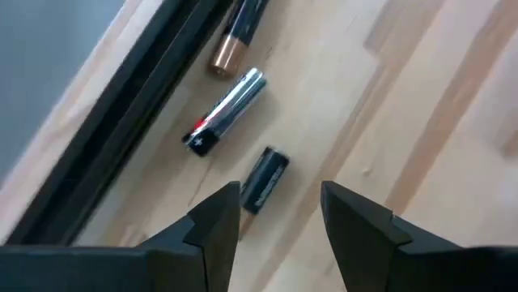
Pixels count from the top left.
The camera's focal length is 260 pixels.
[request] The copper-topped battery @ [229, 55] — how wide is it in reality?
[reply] 1.3 cm.
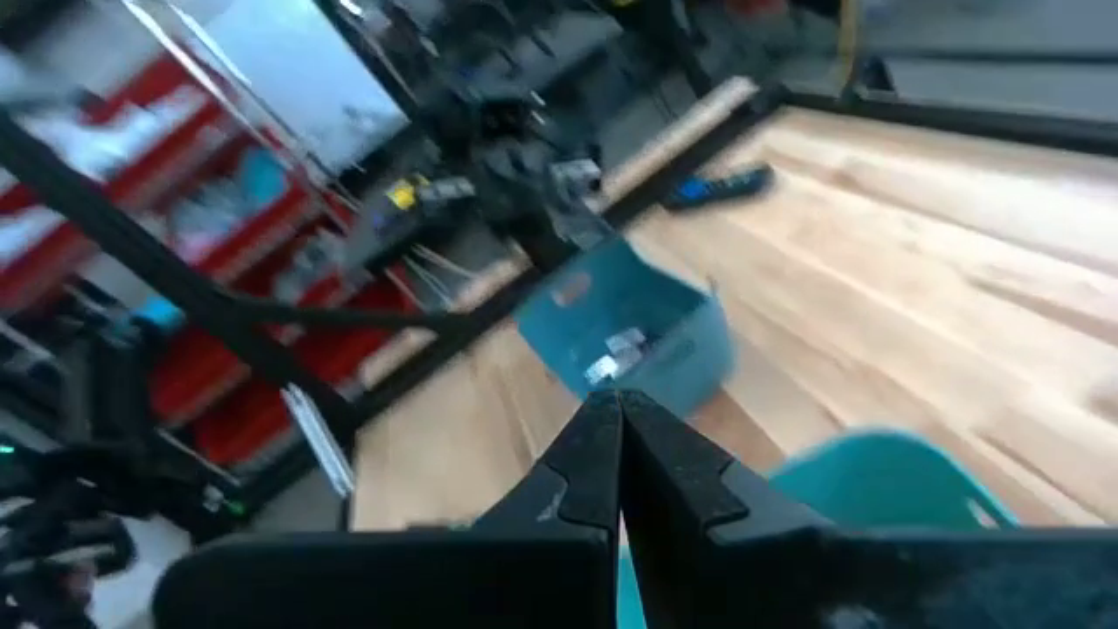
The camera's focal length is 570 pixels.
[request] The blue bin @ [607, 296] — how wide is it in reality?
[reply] 15.4 cm.
